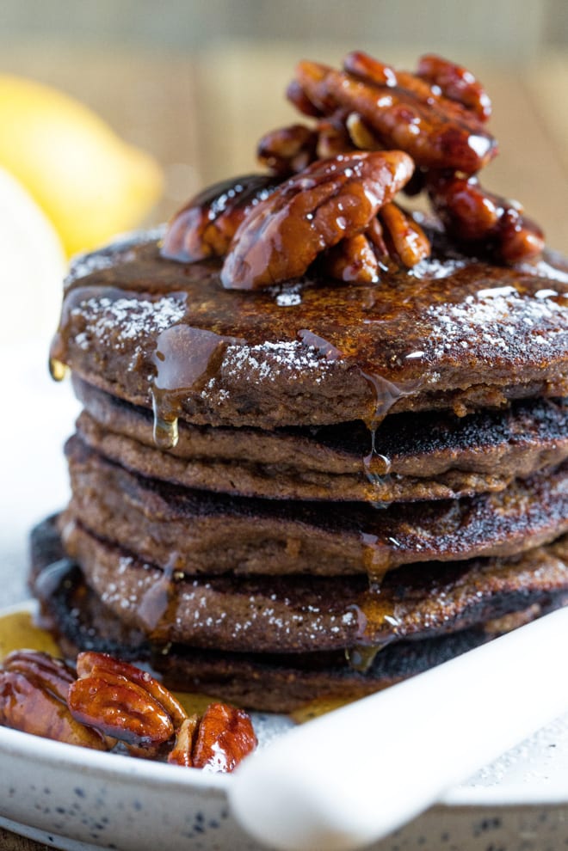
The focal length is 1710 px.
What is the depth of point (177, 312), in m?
0.261
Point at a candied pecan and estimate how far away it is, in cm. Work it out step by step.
Position in the image: (401, 112)
Endpoints: (299, 64), (494, 155)
Size in the image = sqrt((494 - 299)**2 + (155 - 64)**2) = 215 px
Actual size ~ 3.6 cm
Depth = focal length * actual size / size in the image = 1710 * 3.6 / 215 = 28.6 cm
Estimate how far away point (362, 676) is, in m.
0.269
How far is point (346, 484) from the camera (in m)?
0.256
